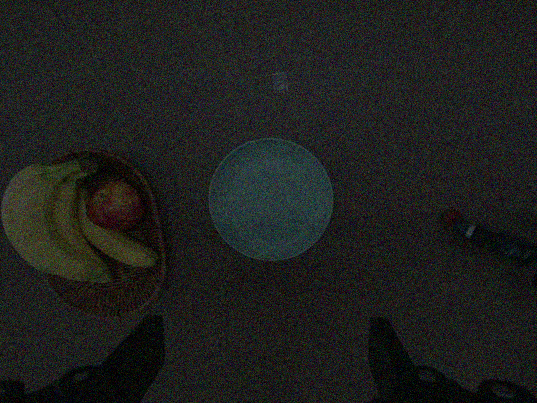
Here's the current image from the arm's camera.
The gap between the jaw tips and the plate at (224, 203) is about 0.414 m.
